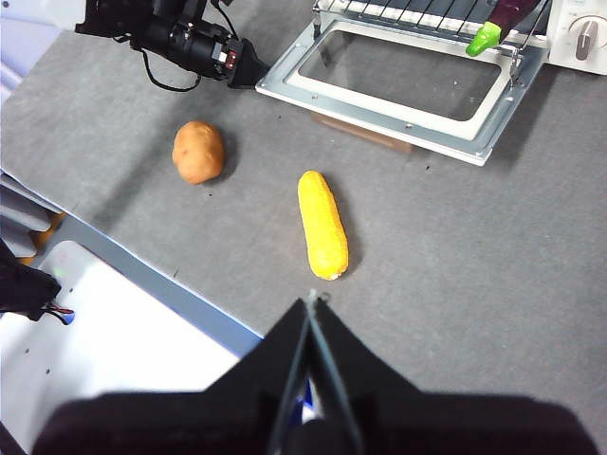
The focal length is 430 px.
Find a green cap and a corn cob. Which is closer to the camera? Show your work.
Green cap: at (487, 35), depth ≈ 40.4 cm
Corn cob: at (325, 236), depth ≈ 45.2 cm
Compare the depths: 40.4 < 45.2
Closer to the camera: green cap
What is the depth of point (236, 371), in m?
0.086
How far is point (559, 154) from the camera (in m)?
0.450
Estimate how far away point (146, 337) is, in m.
0.514
